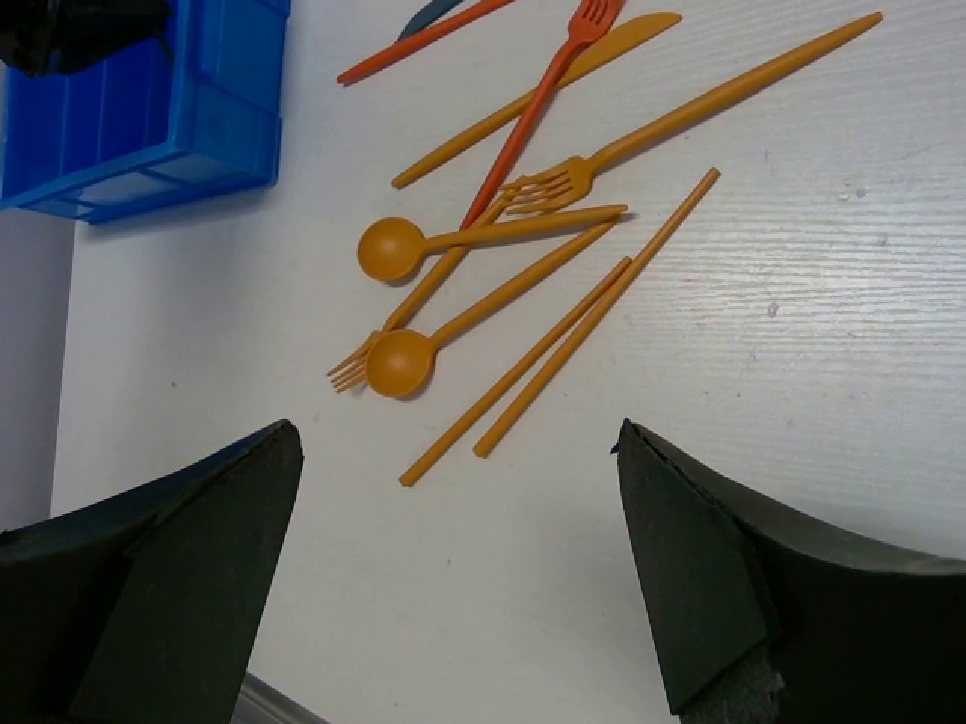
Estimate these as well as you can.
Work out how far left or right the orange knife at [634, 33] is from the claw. From here, 3.2 inches to the right.
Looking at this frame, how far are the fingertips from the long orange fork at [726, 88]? Around 8.5 inches, I'd say.
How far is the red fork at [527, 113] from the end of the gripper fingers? 9.1 inches in a straight line.
